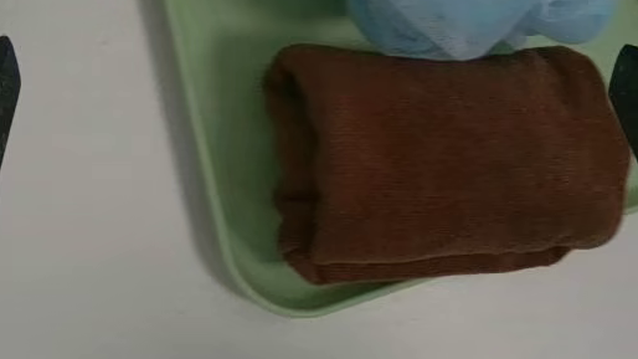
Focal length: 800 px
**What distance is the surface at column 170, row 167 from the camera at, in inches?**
Its depth is about 11.7in.

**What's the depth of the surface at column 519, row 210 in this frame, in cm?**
Looks like 28.4cm.

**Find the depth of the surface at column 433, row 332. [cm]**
34.0cm, roughly.

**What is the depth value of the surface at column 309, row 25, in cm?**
The depth is 31.3cm.

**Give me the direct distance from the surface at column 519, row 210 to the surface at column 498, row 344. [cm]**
Best guess: 8.9cm.

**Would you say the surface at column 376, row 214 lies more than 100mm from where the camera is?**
Yes.

